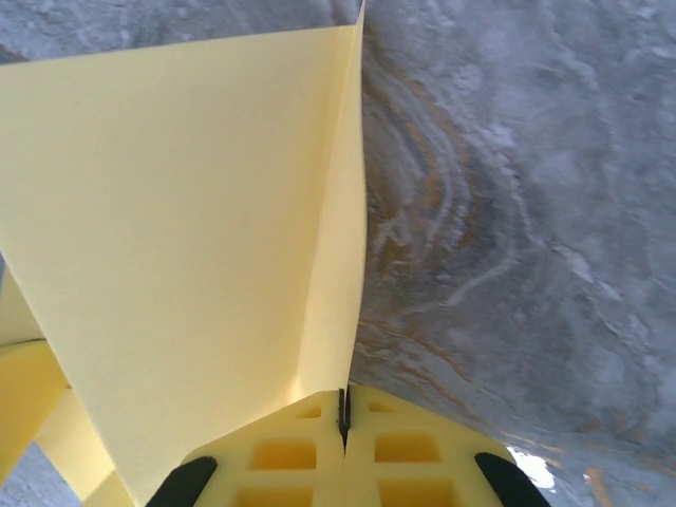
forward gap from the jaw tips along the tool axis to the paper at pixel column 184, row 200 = 1.4 inches
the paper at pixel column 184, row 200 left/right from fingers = left: 1.7 inches
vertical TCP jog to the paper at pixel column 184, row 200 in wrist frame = up: 1.5 inches
